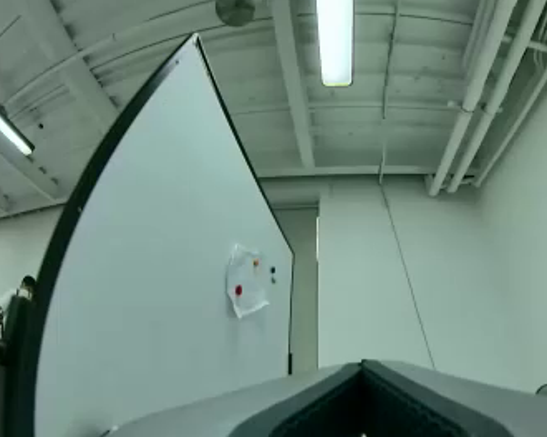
For this image, determine the depth of the spot at (x=405, y=290). 5.5 feet.
Can you tell me whether the spot at (x=259, y=73) or the spot at (x=178, y=353) is closer to the camera? That would be the spot at (x=178, y=353).
State how much farther from the camera the spot at (x=390, y=88) is than the spot at (x=143, y=239). Something like 3.9 feet.
For this image, determine the depth of the spot at (x=372, y=95). It's roughly 5.5 feet from the lens.
the depth at the spot at (x=334, y=110)? 6.1 feet.
how far is it the spot at (x=143, y=239) to the spot at (x=334, y=110) That's roughly 6.0 feet.
